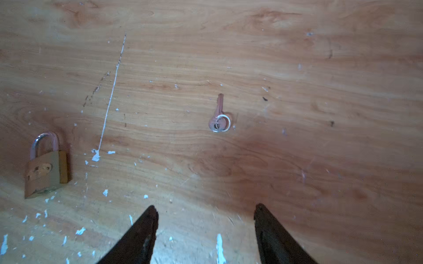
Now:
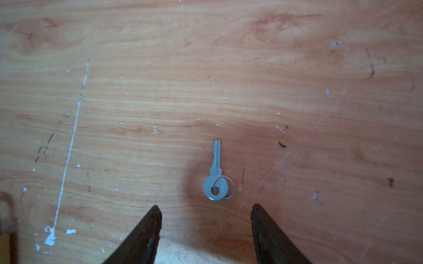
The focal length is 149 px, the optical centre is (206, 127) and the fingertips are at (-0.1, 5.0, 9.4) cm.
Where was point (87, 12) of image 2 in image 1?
out of view
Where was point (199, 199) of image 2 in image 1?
[205, 132]
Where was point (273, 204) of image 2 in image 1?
[255, 136]
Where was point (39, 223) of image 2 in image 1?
[87, 147]
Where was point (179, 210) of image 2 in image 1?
[190, 139]
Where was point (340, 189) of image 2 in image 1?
[300, 127]
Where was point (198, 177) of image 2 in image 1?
[205, 118]
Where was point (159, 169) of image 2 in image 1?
[178, 113]
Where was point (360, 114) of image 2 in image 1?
[318, 81]
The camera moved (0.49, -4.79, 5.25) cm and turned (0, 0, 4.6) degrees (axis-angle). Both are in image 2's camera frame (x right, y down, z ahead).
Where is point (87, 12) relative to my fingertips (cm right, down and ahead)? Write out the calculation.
Match in image 1: out of view, so can't triangulate
Depth: about 19.7 cm
Right of the camera: about -15.8 cm
Down from the camera: about -14.3 cm
Offset = (right, down, depth) - fingertips = (-15.8, -14.3, 19.7) - (-0.1, 5.0, 9.4) = (-15.7, -19.3, 10.3) cm
Between the fingers? no
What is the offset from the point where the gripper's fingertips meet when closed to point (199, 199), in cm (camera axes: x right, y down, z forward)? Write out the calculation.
Match in image 1: (205, 132)
Lens distortion: small
Without the rotation = (205, 132) rotated by (0, 0, -4.6) degrees = (205, 132)
Parallax in y = 132 - 199 = -67 px
Pixels from centre = 132 - 127 = 5 px
Depth = (focal length * move down - pixels from centre * move ahead) / parallax = (149 * (-4.79) - 5 * 5.25) / (-67) = (-713.71 - 26.25) / (-67) = -739.96 / (-67) = 11.0 cm
Right of the camera: about -0.5 cm
Down from the camera: about 5.0 cm
Offset = (right, down, depth) - fingertips = (-0.5, 5.0, 11.0) - (-0.1, 5.0, 9.4) = (-0.4, 0.0, 1.6) cm
Between the fingers? maybe
